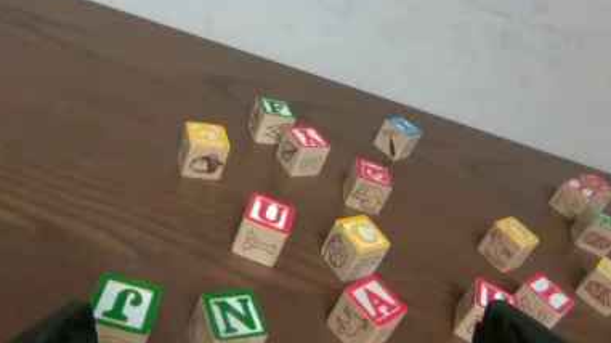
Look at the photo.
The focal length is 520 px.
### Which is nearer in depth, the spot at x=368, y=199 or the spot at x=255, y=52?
The spot at x=368, y=199 is the nearer one.

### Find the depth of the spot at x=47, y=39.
18.4 in or so.

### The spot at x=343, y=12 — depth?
It's about 22.8 in away.

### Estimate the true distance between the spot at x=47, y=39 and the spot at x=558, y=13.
Around 21.1 in.

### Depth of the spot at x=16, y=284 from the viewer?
10.4 in.

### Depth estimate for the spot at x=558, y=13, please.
Close to 22.9 in.

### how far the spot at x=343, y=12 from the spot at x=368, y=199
The distance is about 10.1 in.

